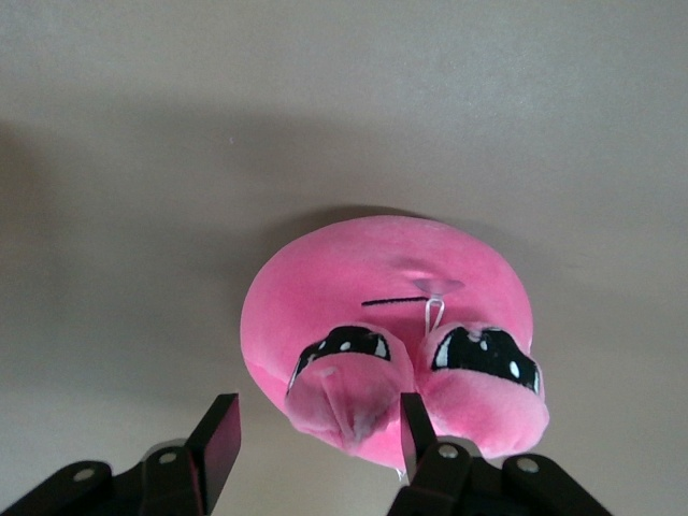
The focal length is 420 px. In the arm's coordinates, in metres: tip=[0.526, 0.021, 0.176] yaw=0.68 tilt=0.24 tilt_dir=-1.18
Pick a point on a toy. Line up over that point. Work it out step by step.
Toy: at (376, 309)
Spot straight below the gripper: (319, 411)
Gap right in the picture: about 0.023 m
Gap up in the picture: about 0.016 m
Picture right, in the arm's axes = (cos(yaw), sin(yaw)) = (cos(0.68), sin(0.68)) = (0.778, 0.629)
Picture up, in the arm's axes = (-sin(yaw), cos(yaw)) = (-0.629, 0.778)
Move = gap right * picture right + gap up * picture up = 0.023 * (0.778, 0.629) + 0.016 * (-0.629, 0.778) = (0.008, 0.027) m
New position = tip + move = (0.526, 0.021) + (0.008, 0.027) = (0.534, 0.048) m
Distance to move = sqrt(0.008^2 + 0.027^2) = 0.028 m
Lined up already (within 0.02 m)? 0.028 >= 0.02, so no
